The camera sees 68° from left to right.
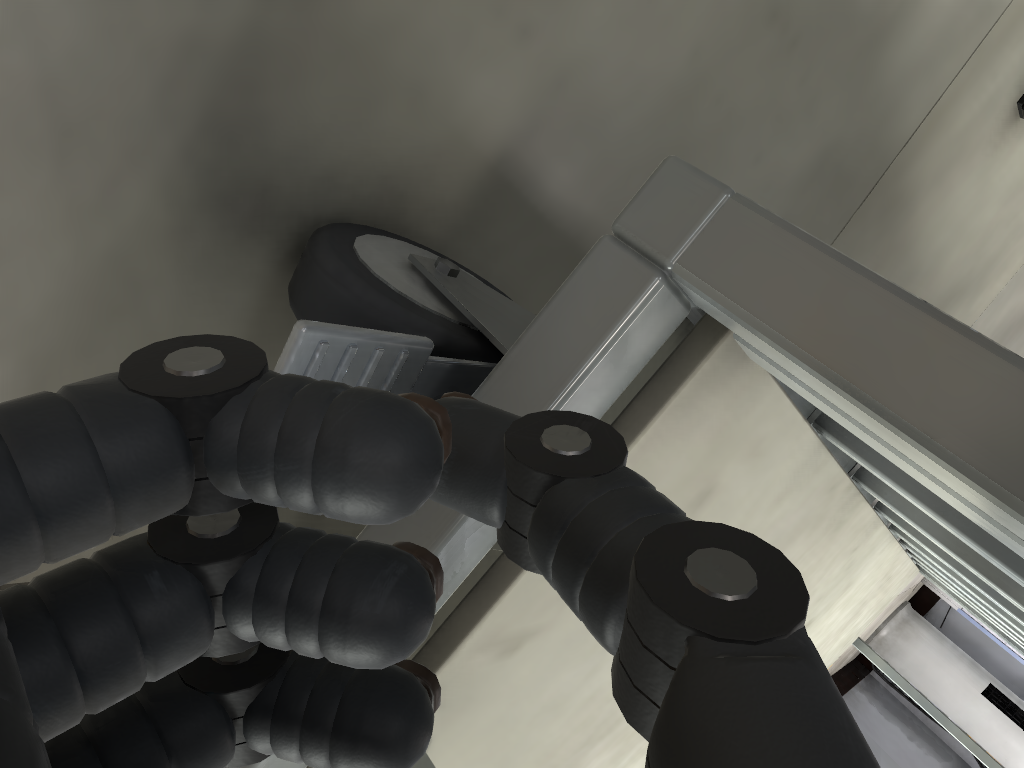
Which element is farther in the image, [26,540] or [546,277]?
[546,277]

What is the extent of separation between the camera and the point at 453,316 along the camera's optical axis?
0.262 metres

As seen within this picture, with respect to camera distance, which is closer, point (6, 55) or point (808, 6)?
point (6, 55)

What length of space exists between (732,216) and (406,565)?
126 mm

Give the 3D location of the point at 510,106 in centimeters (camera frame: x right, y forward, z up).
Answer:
(-0.1, 32.4, 11.9)

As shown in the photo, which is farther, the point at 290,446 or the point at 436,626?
the point at 436,626

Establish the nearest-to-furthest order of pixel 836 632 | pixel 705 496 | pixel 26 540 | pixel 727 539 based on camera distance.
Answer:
pixel 26 540 < pixel 727 539 < pixel 705 496 < pixel 836 632

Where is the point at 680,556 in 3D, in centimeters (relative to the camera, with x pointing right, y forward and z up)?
(2.1, 9.5, -2.2)

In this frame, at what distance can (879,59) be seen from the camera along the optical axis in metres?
0.491

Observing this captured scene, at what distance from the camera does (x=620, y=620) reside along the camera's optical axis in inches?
3.81

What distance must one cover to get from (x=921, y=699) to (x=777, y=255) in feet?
4.038

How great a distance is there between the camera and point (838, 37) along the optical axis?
1.465 ft

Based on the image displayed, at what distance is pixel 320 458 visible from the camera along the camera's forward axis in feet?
0.263

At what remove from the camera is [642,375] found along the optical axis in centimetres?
26.5

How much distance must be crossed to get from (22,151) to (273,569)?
194mm

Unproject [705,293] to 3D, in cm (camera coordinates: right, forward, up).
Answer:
(4.6, 18.1, 2.2)

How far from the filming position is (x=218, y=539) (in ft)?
0.311

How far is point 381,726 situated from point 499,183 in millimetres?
282

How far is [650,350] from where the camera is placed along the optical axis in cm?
20.5

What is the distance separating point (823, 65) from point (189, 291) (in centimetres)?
38.7

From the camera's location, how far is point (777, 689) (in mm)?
76

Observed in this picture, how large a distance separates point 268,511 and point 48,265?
0.194m

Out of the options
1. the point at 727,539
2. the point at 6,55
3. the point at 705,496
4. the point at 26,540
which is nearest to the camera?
the point at 26,540
